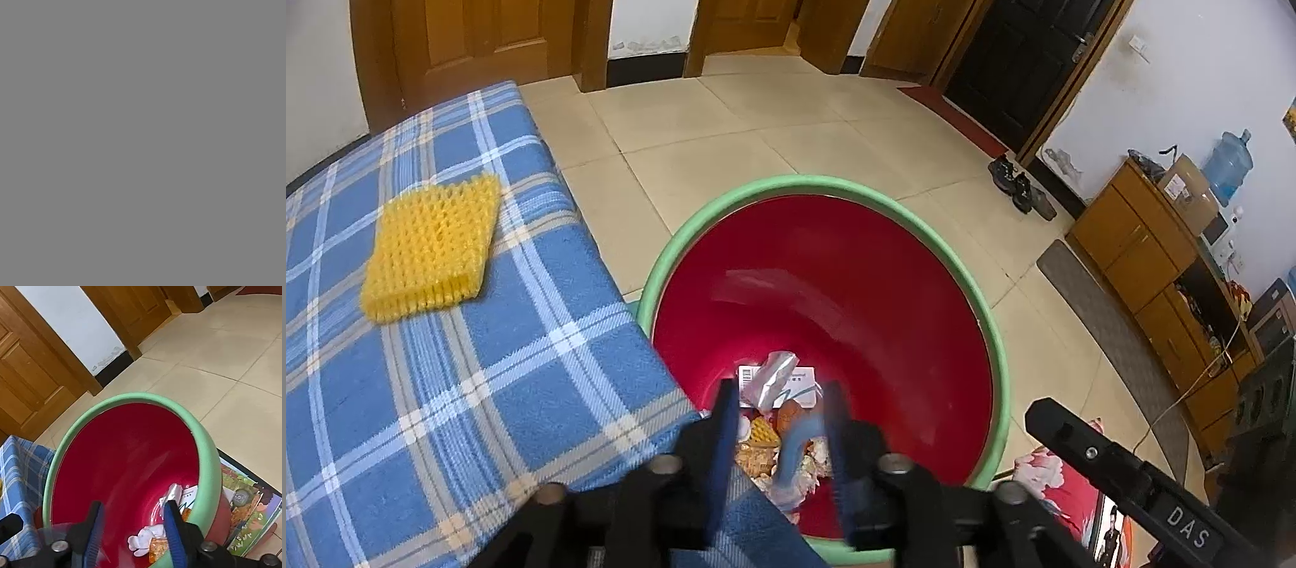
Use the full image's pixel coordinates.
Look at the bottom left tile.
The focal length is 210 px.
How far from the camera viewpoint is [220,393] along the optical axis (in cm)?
99.1

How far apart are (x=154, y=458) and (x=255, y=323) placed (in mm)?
1469

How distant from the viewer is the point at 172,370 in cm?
134.7

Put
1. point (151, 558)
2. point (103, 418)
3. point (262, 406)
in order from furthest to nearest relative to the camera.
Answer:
1. point (262, 406)
2. point (151, 558)
3. point (103, 418)

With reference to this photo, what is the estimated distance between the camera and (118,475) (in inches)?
14.72

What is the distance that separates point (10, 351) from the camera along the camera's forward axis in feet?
4.524

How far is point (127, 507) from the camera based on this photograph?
40.0cm

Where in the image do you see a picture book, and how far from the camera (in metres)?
(253, 507), 0.340 metres

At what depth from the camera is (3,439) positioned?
1.510 m

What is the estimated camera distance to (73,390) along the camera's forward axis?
5.790 ft

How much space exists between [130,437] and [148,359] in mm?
1428

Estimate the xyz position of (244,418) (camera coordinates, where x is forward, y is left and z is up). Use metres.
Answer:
(0.817, -0.436, 0.043)

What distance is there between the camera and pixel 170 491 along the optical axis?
390 millimetres

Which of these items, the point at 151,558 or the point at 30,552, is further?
the point at 151,558

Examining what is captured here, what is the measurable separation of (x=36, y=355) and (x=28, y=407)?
1.454 ft

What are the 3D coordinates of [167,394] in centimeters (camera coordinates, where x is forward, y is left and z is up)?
(120.5, -15.0, 18.9)

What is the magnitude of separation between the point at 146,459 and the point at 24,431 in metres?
1.650

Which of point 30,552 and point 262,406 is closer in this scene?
point 30,552
